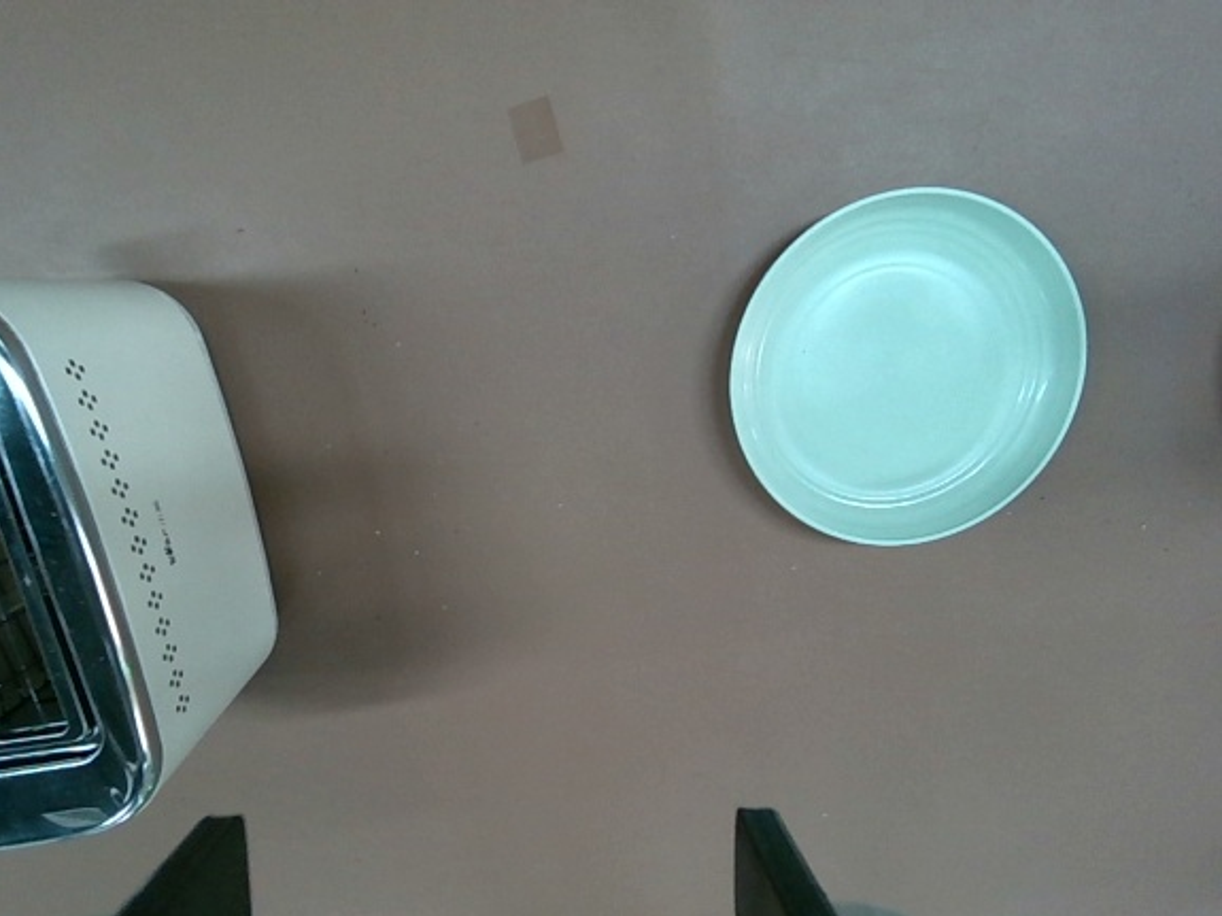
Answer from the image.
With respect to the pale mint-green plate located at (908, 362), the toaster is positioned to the left in the frame.
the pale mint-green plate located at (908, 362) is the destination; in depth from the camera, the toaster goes farther
